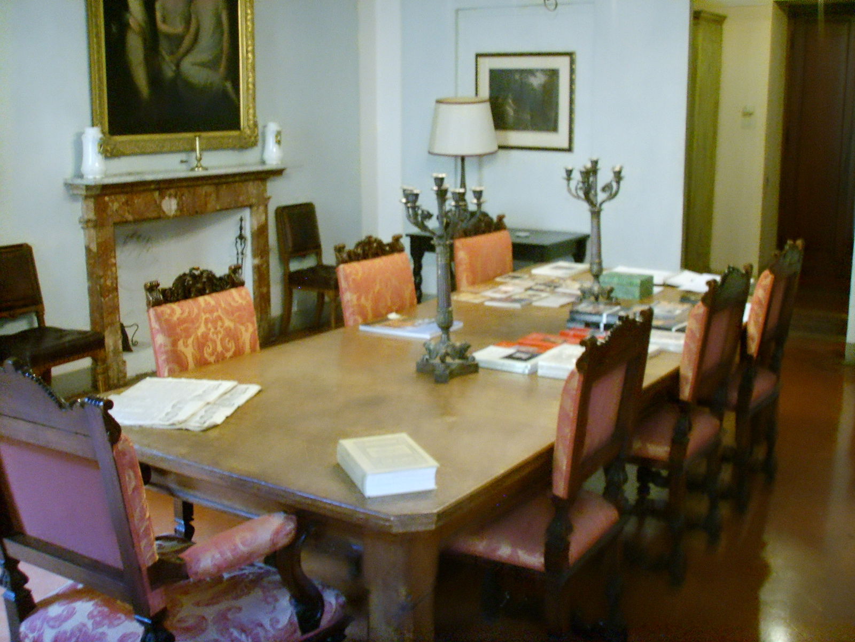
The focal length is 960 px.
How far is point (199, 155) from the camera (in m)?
6.06
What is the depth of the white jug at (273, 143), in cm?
667.0
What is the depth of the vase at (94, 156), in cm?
547.7
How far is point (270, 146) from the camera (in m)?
6.60
